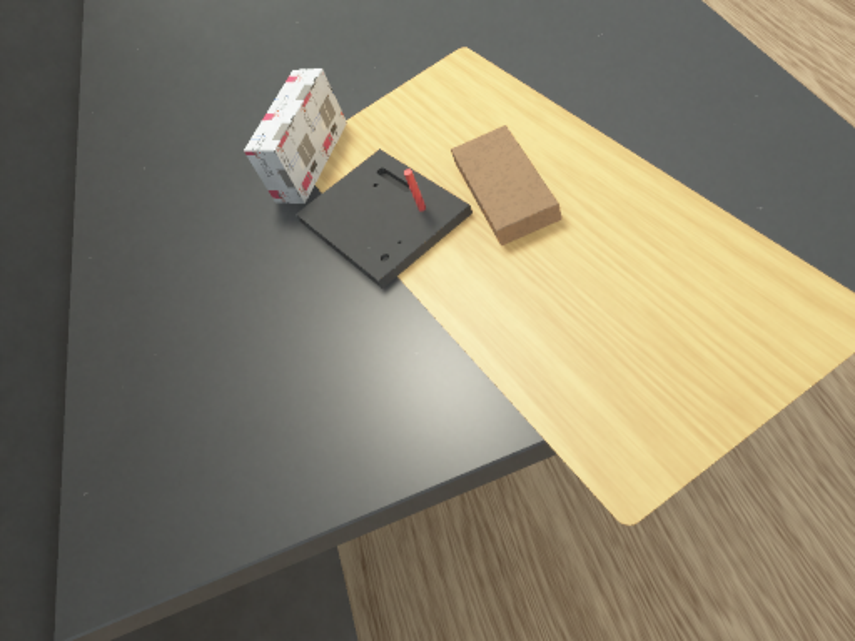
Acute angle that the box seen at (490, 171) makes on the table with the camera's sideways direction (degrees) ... 72
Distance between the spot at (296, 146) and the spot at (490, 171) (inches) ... 8.6
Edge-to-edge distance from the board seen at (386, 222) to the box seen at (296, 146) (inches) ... 0.7
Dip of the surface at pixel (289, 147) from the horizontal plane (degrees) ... 90
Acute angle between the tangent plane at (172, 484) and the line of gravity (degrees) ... 90
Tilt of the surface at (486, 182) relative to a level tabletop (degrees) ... 0
